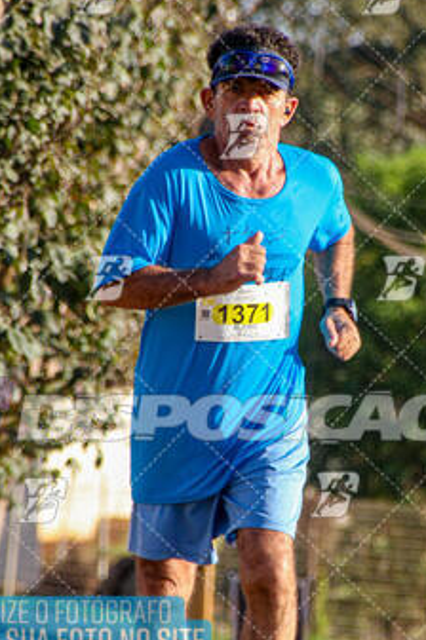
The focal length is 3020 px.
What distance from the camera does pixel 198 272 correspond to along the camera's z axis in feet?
27.5

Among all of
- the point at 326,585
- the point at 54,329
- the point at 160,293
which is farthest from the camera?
the point at 326,585

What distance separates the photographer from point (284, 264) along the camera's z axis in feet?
28.7

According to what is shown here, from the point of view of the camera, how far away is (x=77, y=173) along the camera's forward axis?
598 inches

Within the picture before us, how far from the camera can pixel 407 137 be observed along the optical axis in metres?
62.2

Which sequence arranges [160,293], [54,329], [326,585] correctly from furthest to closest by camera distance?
[326,585]
[54,329]
[160,293]

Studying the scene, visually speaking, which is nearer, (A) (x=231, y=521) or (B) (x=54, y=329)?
(A) (x=231, y=521)

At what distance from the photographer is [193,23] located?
1726 cm

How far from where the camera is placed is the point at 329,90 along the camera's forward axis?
56069 mm

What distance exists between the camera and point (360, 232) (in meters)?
44.1

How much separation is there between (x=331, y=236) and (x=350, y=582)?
1322 inches

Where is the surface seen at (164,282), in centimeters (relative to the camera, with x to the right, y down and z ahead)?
(-13, -11, 841)

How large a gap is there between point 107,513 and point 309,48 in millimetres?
17513

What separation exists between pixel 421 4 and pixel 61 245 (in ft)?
149

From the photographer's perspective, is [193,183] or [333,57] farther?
[333,57]

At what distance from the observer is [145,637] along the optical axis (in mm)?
8949

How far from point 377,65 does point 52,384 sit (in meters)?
41.4

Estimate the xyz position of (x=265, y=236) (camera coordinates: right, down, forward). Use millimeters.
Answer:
(151, -242, 8741)

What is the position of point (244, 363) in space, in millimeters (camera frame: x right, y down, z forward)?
(89, 124, 8586)

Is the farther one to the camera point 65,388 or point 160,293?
point 65,388

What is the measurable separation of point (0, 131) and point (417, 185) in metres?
36.0

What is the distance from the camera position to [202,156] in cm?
889

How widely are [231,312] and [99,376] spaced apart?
25.1 feet
